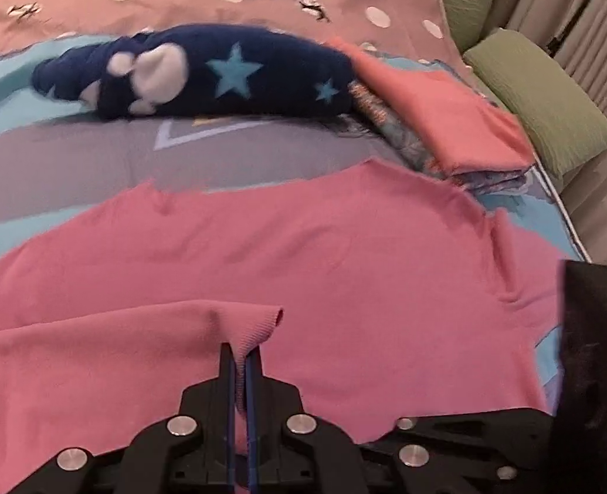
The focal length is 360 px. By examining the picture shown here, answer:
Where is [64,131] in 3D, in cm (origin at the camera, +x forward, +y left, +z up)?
(28.7, 23.0, 11.9)

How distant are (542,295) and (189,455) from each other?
38.4cm

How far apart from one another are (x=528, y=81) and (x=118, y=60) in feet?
3.665

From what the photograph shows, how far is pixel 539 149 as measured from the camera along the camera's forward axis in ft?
2.759

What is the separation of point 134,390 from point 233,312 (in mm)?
83

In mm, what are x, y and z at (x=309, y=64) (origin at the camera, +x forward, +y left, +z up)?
(331, -12, 182)

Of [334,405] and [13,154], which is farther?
[13,154]

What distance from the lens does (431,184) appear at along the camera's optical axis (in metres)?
0.325

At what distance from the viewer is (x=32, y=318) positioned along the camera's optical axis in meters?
0.174

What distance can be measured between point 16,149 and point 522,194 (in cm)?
66.0

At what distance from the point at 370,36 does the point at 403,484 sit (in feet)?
2.805

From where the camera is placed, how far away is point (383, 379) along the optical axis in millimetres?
225

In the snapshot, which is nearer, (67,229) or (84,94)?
(67,229)

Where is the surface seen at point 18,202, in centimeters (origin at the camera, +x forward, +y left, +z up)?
(21.9, 22.2, 3.8)

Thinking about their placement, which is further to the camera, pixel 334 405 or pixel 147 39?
pixel 147 39

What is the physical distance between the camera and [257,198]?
0.277 meters

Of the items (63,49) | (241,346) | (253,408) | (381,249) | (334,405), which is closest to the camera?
(253,408)

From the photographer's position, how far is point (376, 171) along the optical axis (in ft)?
1.050

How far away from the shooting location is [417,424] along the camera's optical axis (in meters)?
0.132

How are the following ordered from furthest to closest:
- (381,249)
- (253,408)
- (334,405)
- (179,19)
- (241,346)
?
(179,19), (381,249), (334,405), (241,346), (253,408)

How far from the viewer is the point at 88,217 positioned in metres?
0.223

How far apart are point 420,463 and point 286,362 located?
0.510 ft

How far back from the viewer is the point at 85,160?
0.260m
